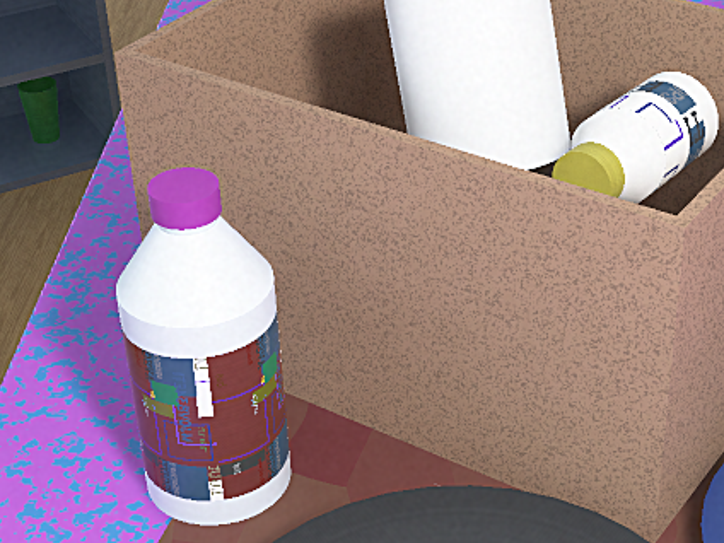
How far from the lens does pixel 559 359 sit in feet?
2.169

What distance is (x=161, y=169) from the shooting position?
75.9cm

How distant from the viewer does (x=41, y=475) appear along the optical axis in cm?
74.5

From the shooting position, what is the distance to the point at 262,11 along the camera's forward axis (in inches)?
31.97

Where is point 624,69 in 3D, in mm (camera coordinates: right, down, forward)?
(139, -108, 802)

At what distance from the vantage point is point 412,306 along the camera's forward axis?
0.700 metres

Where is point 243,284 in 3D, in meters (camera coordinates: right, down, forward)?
(-0.051, 0.006, 0.653)

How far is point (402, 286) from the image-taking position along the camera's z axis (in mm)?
698

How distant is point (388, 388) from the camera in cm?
73.8

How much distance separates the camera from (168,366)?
0.657 meters
